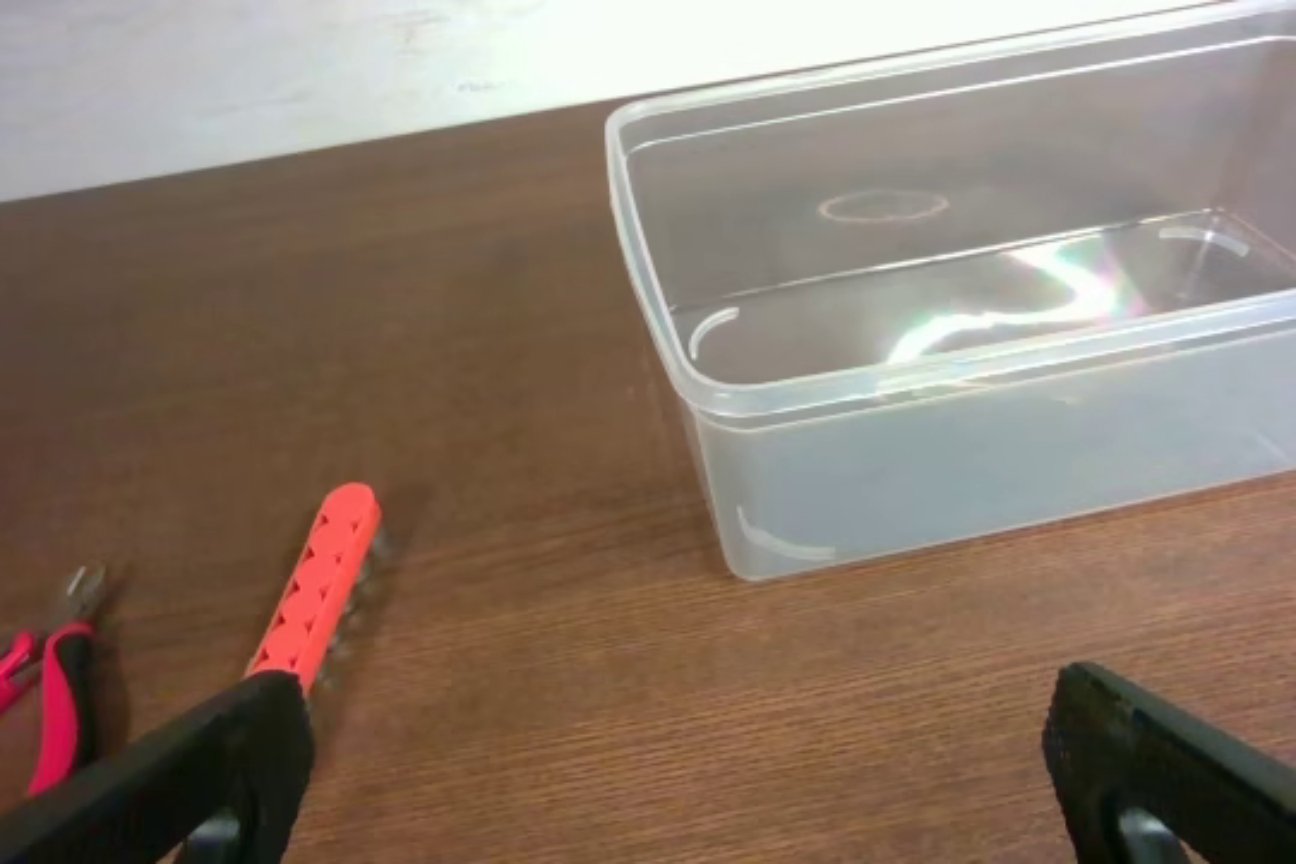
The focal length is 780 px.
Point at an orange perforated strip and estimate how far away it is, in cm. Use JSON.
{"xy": [332, 562], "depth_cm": 26.4}
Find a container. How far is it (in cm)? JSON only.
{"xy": [1042, 265], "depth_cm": 38.0}
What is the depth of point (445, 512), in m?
0.30
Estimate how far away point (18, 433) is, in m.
0.37
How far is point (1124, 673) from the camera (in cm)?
23.3
